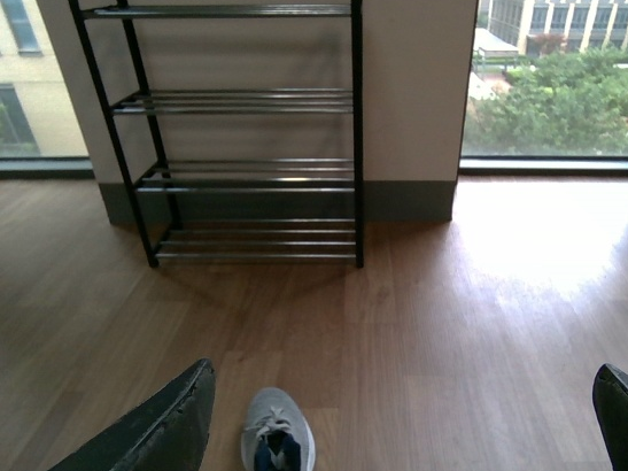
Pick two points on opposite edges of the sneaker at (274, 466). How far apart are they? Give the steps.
True span ≈ 8.9 cm
Edge pixels: (245, 467), (314, 465)
Apparent span = √((314 − 245)² + (467 − 465)²) = 69 px
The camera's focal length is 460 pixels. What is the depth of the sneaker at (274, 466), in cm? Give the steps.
Distance from the camera = focal length × true span / apparent span = 460 × 8.9 / 69 = 59.3 cm
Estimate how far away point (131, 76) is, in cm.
102.8
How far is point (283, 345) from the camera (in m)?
0.831
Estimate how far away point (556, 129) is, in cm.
151.5
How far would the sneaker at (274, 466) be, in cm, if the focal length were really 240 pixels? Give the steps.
Distance from the camera = focal length × true span / apparent span = 240 × 8.9 / 69 = 31.0 cm
